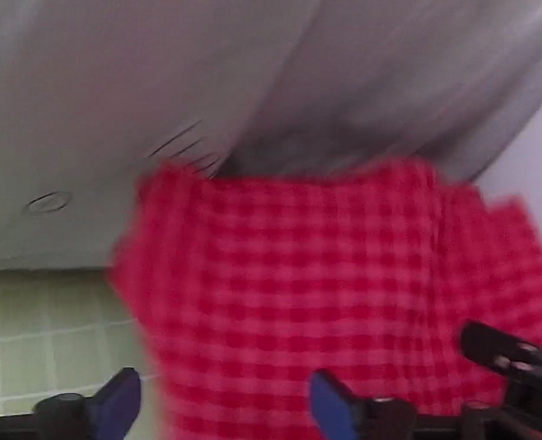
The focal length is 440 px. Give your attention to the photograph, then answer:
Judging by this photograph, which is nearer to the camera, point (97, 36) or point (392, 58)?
point (97, 36)

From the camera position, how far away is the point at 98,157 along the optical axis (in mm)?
237

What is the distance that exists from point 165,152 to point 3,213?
0.107 metres

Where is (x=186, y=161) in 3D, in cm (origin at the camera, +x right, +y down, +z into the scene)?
(-5.2, -3.7, 27.2)

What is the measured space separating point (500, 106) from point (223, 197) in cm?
22.5

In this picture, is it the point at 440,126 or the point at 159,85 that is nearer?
the point at 159,85

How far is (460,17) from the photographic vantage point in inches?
9.98

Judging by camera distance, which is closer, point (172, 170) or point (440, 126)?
point (172, 170)

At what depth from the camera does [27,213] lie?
0.803 ft

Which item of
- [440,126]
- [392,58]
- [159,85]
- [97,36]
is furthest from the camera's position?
[440,126]

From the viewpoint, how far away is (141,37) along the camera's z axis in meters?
0.195

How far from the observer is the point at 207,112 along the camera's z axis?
24.9cm

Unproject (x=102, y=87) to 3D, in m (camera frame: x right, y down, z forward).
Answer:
(-0.083, -0.069, 0.205)

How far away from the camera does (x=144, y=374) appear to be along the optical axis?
275 millimetres

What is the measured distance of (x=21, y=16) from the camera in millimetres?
158

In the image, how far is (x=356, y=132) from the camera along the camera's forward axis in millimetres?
309

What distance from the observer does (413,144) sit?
0.331m

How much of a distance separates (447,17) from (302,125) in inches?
4.95

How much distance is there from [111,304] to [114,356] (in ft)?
0.146

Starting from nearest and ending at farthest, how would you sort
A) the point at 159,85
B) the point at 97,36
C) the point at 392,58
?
the point at 97,36, the point at 159,85, the point at 392,58

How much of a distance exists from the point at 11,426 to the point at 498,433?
0.106m

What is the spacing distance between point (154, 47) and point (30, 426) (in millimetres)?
182

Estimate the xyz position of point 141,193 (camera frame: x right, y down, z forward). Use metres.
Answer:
(-0.080, -0.018, 0.267)
